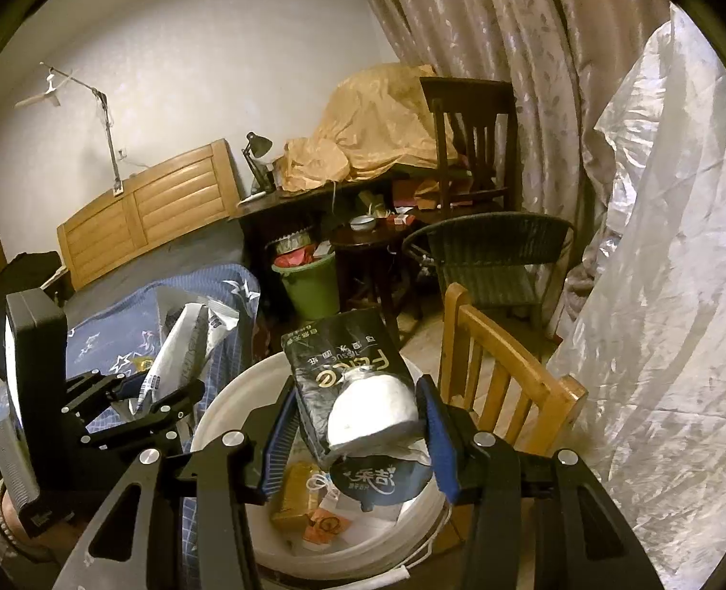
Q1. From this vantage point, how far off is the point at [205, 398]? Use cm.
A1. About 34.5 cm from the camera.

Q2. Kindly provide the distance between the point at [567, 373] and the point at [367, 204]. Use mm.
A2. roughly 1210 mm

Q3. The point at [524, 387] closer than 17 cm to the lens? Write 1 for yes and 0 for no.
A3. 0

